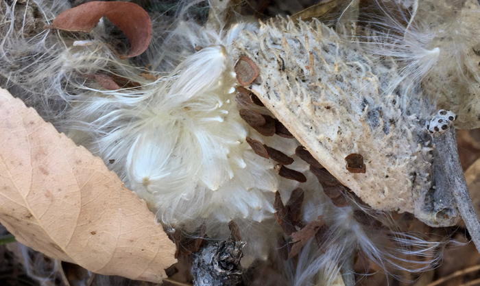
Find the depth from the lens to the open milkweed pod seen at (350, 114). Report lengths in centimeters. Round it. 14 cm
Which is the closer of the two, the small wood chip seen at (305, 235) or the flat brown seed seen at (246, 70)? The flat brown seed
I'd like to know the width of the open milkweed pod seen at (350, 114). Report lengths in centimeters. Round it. 3 cm
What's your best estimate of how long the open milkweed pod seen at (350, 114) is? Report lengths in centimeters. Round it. 7 cm
